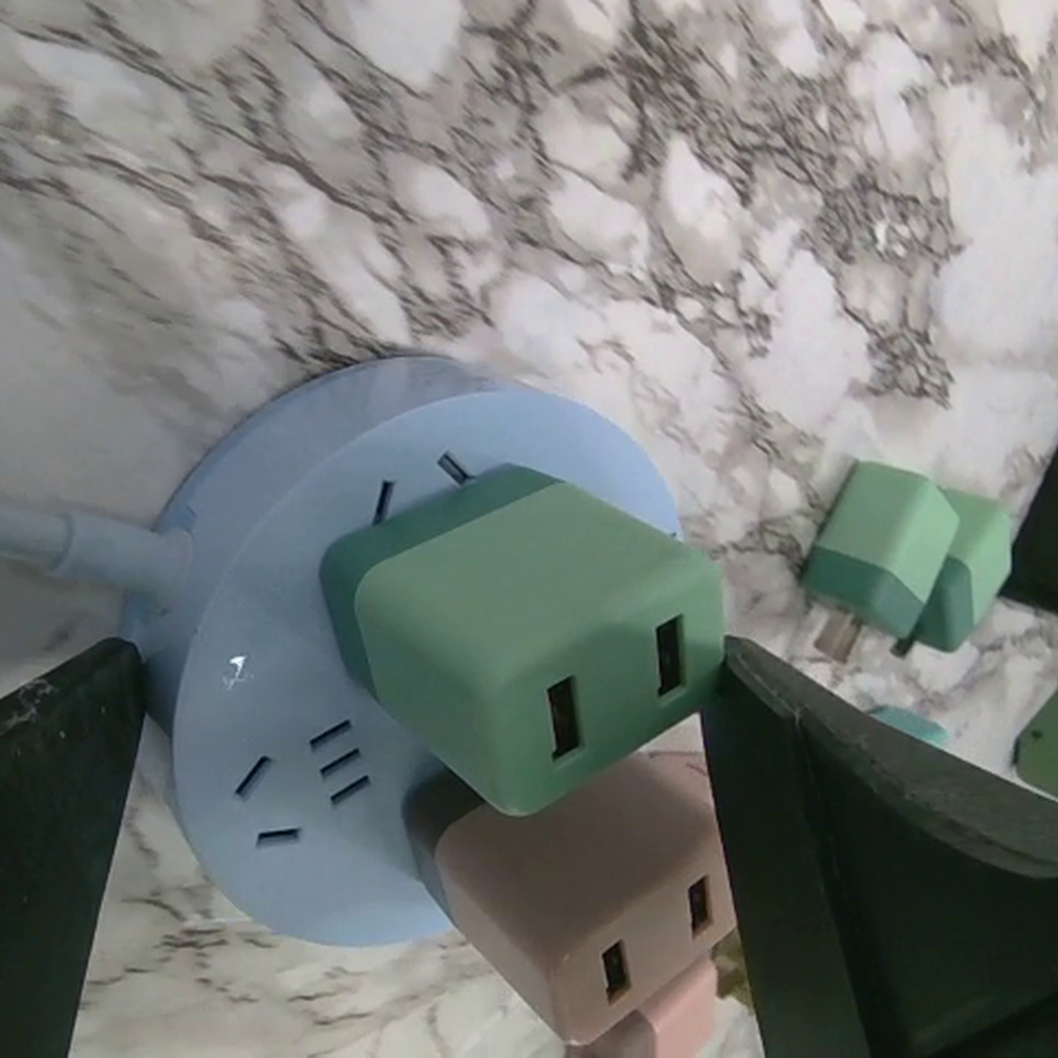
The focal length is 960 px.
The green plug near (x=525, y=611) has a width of 5 centimetres.
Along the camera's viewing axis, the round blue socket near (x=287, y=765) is 15 centimetres out.
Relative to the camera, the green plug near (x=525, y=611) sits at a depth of 12 centimetres.
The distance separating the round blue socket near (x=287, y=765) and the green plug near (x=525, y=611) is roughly 6 centimetres.
